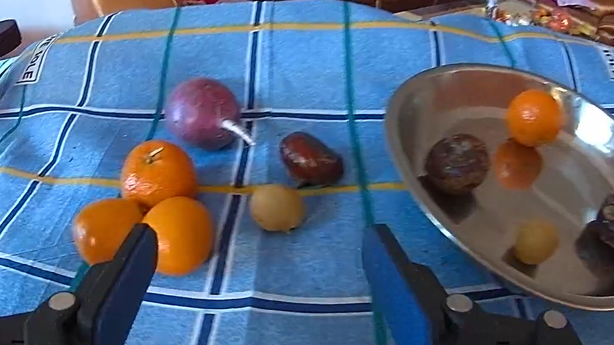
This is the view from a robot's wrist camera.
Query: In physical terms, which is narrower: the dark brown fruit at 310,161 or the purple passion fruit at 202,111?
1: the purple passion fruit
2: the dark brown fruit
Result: 2
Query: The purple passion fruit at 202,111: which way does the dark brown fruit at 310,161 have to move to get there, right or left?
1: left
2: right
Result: 1
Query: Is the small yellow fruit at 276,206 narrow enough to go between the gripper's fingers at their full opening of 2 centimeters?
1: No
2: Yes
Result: 1
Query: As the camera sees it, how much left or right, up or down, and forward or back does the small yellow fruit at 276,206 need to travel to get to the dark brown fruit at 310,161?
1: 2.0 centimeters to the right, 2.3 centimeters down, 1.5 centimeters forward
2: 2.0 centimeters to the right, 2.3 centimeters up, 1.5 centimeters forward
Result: 2
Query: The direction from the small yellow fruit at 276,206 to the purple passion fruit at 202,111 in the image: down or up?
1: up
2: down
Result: 1
